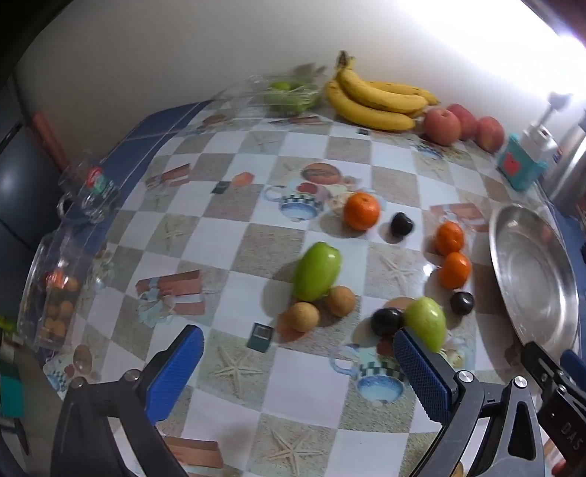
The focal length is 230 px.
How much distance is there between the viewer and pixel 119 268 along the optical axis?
9.44 inches

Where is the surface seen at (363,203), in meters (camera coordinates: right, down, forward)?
(0.069, -0.035, 0.216)

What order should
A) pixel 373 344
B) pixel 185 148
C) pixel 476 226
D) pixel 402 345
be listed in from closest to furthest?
pixel 402 345, pixel 373 344, pixel 476 226, pixel 185 148

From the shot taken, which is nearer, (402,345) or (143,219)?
(402,345)

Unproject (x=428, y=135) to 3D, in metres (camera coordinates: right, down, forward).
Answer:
(0.236, -0.187, 0.322)

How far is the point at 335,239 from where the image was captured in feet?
0.77

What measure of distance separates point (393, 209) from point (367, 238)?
0.06 m

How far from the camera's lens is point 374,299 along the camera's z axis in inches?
7.72

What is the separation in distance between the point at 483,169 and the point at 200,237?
1.518ft

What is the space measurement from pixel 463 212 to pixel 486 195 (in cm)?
8.2

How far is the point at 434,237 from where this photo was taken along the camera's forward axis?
226mm

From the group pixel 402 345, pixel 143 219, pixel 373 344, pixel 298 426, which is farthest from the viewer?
pixel 143 219

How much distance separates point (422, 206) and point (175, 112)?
2.028 ft

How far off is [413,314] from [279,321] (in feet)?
0.38

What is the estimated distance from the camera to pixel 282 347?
0.591 ft

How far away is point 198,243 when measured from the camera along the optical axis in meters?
0.25

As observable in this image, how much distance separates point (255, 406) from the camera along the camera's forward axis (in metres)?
0.15

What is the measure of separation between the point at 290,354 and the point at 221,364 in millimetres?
63

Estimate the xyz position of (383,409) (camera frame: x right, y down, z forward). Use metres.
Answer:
(0.076, 0.140, 0.140)

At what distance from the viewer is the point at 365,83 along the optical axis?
31.5 centimetres

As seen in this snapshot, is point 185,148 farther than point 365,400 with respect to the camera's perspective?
Yes

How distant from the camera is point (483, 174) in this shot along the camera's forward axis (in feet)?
0.92
